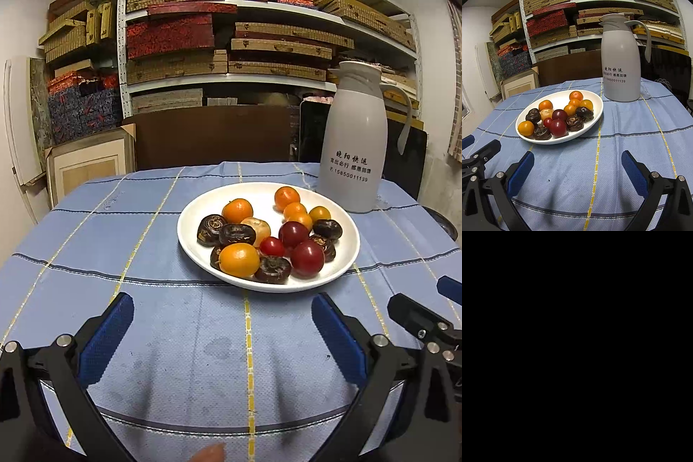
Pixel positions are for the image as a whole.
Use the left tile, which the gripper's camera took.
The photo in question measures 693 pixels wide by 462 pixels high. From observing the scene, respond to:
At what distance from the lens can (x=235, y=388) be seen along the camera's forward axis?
0.151 meters

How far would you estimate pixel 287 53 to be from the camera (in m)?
0.837

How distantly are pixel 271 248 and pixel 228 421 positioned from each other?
0.193 meters

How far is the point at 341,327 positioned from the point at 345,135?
0.369 metres

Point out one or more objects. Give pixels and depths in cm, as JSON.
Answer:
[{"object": "table", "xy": [190, 338], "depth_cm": 19.2}, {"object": "white plate", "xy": [343, 270], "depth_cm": 21.2}, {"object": "fruits", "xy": [266, 232], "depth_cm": 27.8}, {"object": "grey thermos jug", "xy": [354, 143], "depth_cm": 32.7}]

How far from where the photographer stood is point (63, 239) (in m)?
0.320

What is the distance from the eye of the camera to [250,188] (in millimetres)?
401

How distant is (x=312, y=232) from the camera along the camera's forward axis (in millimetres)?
298

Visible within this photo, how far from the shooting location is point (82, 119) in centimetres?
99.2

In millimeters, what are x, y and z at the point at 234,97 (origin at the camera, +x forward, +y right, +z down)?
(1037, 27, -734)

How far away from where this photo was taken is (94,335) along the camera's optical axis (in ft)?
0.224

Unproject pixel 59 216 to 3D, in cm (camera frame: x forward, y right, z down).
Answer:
(38.7, -39.0, -3.6)

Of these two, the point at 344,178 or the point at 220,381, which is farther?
the point at 344,178

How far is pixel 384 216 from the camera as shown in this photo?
1.238 ft

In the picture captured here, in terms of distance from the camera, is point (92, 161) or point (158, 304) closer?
point (158, 304)

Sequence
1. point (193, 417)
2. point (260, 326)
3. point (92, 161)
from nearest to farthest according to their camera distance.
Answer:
point (193, 417), point (260, 326), point (92, 161)

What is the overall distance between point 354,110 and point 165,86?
3.240 ft

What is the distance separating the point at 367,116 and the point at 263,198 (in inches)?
10.07
